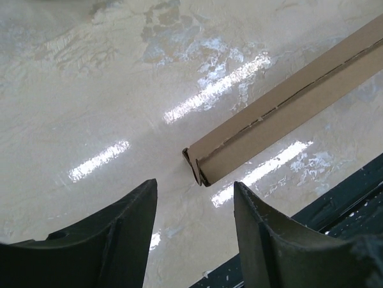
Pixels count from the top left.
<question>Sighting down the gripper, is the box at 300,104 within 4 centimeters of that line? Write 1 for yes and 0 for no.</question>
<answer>0</answer>
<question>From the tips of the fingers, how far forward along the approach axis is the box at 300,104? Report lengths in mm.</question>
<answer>62</answer>
